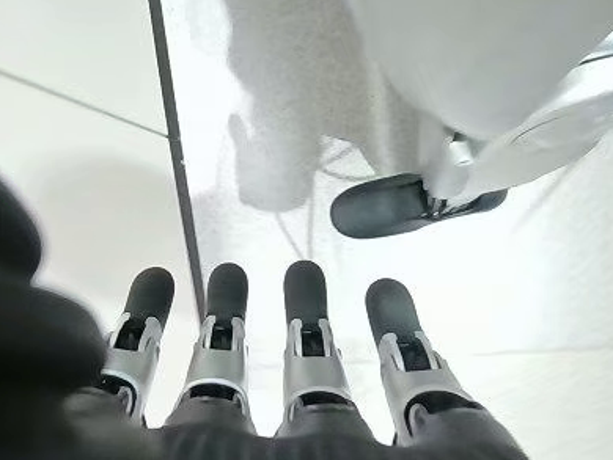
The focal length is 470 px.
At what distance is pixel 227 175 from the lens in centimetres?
57.0

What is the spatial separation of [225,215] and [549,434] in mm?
428

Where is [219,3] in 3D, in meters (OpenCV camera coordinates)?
(-0.104, -0.261, 0.573)

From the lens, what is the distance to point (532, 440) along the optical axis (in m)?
0.529

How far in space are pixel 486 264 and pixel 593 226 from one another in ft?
0.329

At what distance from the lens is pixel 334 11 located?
1.834 feet

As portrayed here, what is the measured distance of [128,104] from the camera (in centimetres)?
41.1

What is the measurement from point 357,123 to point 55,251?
369mm

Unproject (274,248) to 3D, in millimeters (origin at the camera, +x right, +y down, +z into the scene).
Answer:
(-39, 23, 564)

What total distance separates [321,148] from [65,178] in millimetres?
315

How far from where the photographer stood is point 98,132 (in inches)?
14.07

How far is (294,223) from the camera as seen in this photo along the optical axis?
0.562 meters

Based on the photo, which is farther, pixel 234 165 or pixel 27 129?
pixel 234 165

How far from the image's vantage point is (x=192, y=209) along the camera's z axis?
1.869 ft

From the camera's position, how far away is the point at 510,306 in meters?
0.532

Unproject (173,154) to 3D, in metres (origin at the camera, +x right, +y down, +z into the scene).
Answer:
(-0.147, -0.084, 0.517)

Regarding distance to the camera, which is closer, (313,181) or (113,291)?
(113,291)

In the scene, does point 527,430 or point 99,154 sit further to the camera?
point 527,430

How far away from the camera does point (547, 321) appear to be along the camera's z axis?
526 mm

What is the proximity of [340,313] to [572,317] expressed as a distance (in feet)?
0.757

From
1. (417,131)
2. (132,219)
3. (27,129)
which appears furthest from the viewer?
(417,131)

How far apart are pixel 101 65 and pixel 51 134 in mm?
105

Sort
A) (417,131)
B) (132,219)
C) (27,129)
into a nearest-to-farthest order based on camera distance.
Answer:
1. (27,129)
2. (132,219)
3. (417,131)
